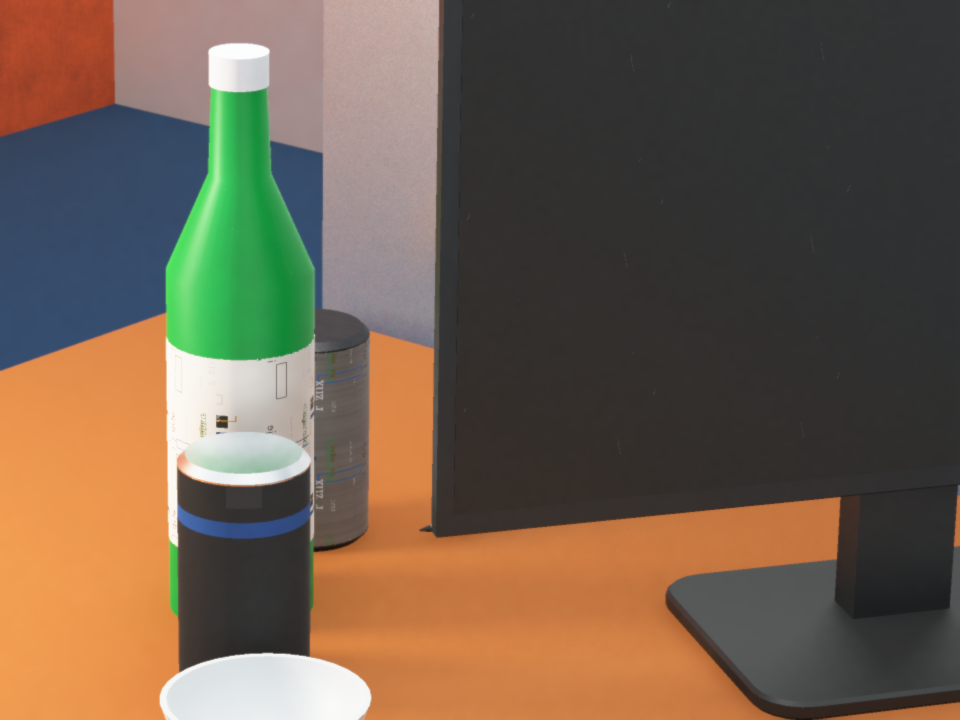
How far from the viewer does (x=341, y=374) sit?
1.87 meters

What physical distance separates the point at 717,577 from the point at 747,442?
0.14m

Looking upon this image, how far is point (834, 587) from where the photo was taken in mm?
1847

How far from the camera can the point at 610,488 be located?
172.8 cm

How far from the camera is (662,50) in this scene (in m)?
1.66

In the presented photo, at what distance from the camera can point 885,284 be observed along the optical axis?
173.7cm

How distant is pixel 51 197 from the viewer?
5014 mm

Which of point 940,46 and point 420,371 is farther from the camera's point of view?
point 420,371

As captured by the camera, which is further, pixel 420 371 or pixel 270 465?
pixel 420 371

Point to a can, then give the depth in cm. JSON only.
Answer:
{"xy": [243, 547], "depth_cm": 168.9}

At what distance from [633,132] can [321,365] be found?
0.910 ft

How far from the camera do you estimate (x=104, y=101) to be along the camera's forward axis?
5482mm

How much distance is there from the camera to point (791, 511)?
1.98 m

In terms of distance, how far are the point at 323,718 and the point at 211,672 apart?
59 millimetres

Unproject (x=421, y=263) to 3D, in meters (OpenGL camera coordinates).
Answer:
(-0.040, 0.066, -2.368)

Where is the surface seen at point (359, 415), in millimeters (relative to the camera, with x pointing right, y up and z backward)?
(-66, -30, -1891)

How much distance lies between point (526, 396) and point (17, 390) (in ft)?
1.77
